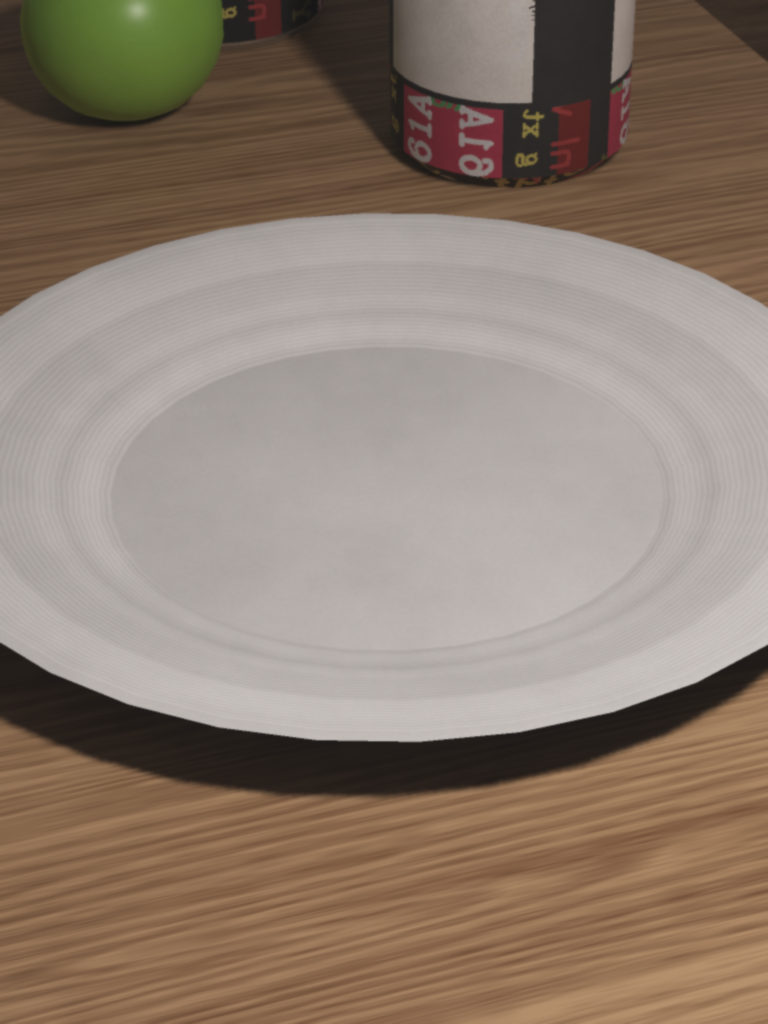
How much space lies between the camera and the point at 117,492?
0.580 m

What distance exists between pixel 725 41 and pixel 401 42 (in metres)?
0.153

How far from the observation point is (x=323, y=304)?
647 mm

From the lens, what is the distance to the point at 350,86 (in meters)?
0.790

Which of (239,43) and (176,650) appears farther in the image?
(239,43)

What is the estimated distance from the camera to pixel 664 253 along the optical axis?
2.266 ft

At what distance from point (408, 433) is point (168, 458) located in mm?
61

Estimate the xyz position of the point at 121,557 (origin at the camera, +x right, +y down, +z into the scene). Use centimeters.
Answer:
(-6.1, 1.1, 55.6)

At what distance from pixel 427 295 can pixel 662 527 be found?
118 mm

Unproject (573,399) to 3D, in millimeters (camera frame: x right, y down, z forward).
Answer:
(49, -29, 615)

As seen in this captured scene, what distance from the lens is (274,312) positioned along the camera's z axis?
0.644 meters

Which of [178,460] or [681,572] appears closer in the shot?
[681,572]

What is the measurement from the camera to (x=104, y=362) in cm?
61.9

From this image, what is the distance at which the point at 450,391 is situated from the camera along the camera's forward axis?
61.9 centimetres

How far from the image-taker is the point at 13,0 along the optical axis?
85.5 cm

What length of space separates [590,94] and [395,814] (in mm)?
297

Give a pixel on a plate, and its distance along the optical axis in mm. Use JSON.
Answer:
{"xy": [384, 477], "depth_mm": 585}
